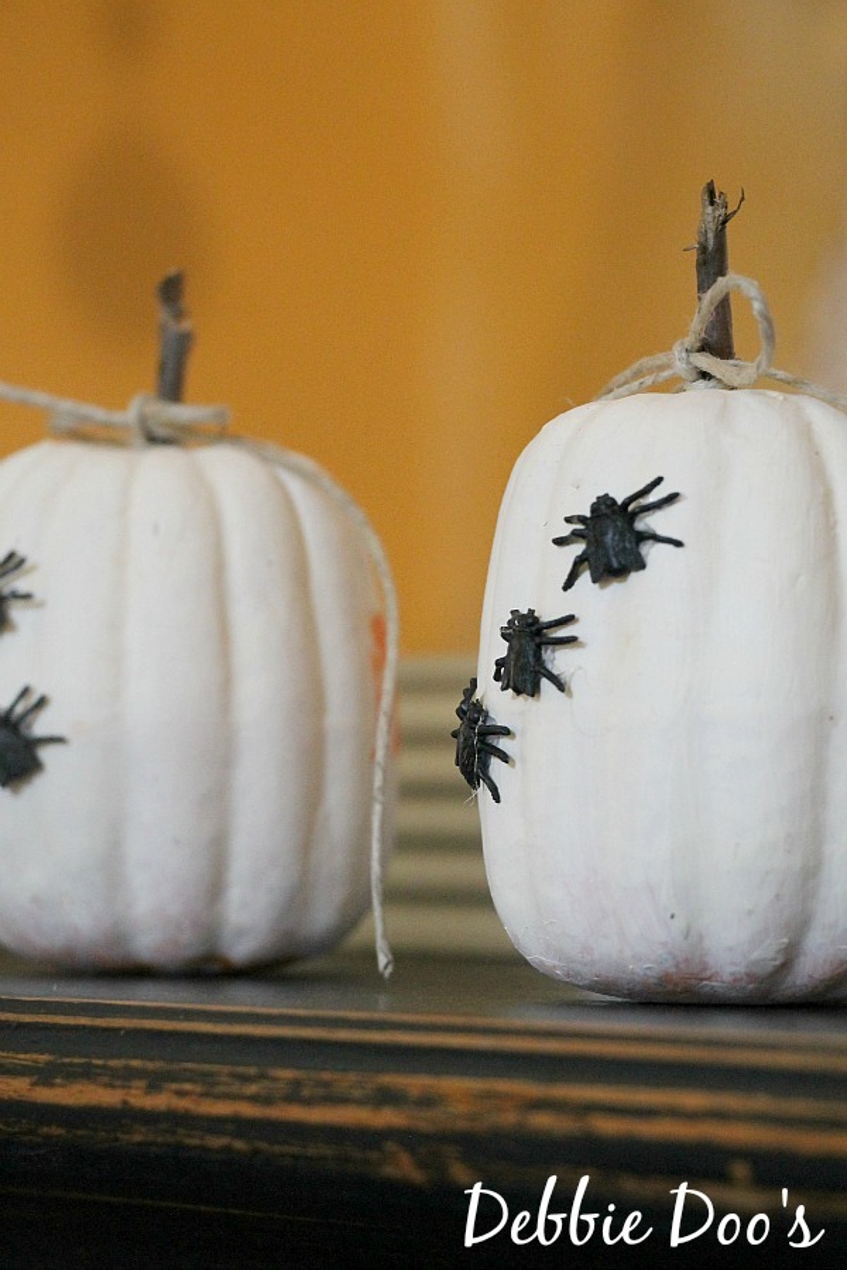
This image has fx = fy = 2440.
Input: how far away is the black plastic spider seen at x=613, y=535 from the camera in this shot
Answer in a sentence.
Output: Its depth is about 36.3 centimetres.
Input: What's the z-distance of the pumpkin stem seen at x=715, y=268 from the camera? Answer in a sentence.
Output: The depth is 38.5 centimetres.
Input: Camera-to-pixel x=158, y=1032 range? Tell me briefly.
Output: Estimated at 34.9 centimetres.
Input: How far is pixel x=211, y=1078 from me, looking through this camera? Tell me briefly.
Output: 34.1 centimetres.
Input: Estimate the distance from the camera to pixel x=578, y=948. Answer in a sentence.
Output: It's about 36.8 centimetres away.
